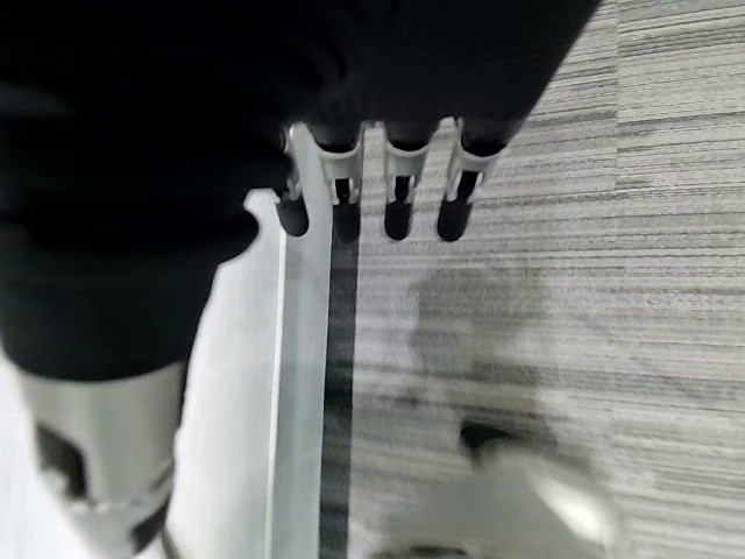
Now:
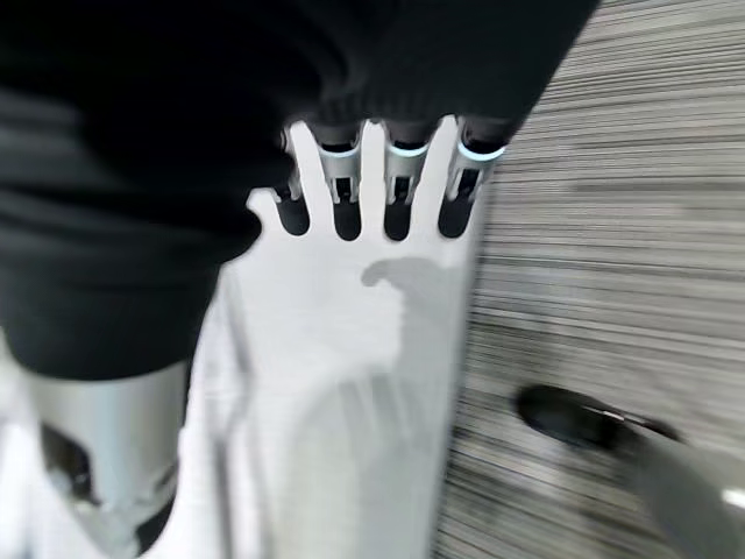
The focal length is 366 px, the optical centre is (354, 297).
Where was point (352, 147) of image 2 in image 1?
on the gripper
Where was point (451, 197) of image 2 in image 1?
on the gripper
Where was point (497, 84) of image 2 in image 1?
on the gripper
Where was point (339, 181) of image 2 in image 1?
on the gripper
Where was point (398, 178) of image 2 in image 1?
on the gripper
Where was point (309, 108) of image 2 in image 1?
on the gripper
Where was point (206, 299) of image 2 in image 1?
on the gripper
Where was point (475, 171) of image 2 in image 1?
on the gripper
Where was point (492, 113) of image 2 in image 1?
on the gripper
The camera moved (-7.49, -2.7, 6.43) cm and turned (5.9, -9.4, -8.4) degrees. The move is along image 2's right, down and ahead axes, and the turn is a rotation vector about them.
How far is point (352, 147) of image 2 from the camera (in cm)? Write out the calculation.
Same point in image 1: it moves with the camera, so can't triangulate
Depth: about 13.8 cm
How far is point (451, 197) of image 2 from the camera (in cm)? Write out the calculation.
Same point in image 1: it moves with the camera, so can't triangulate
Depth: about 15.0 cm
